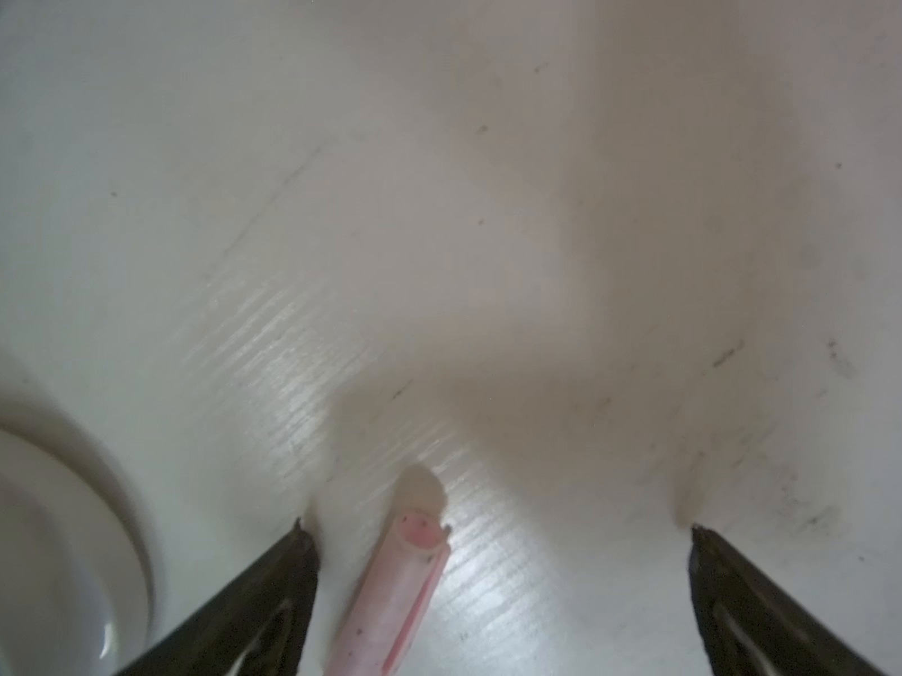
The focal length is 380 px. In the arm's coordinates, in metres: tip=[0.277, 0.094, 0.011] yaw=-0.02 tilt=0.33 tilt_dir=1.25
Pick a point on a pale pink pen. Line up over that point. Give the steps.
Pale pink pen: at (375, 639)
Where the gripper would land: (497, 536)
Error right in the image ~ -0.033 m
Error up in the image ~ -0.025 m
Image right, in the arm's axes = (cos(yaw), sin(yaw)) = (cos(-0.02), sin(-0.02)) = (1.000, -0.020)
Image up, in the arm's axes = (-sin(yaw), cos(yaw)) = (0.020, 1.000)
Move = error right * image right + error up * image up = -0.033 * (1.000, -0.020) + (-0.025) * (0.020, 1.000) = (-0.034, -0.024) m
Target = tip + move = (0.277, 0.094) + (-0.034, -0.024) = (0.243, 0.070) m
Distance to move = sqrt((-0.034)**2 + (-0.024)**2) = 0.042 m
Lined up already (within 0.02 m)? 0.042 >= 0.02, so no
